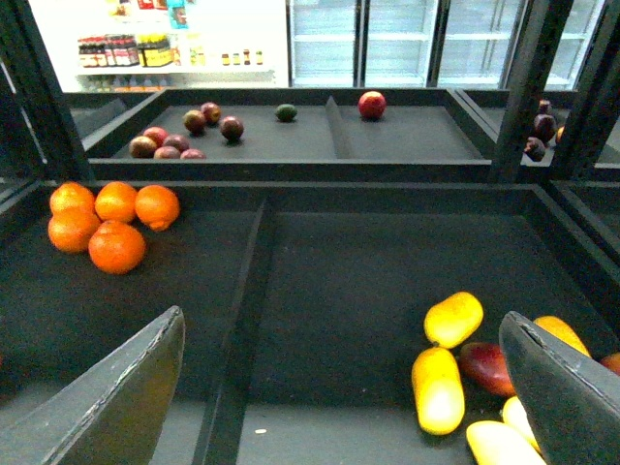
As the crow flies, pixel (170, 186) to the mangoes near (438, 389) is 28.3 in.
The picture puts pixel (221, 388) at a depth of 19.2 in.
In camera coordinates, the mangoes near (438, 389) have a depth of 19.0 in.
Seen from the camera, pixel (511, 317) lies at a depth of 3.8 in.
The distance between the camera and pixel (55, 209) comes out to 33.9 in.
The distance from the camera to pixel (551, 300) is 26.0 in.
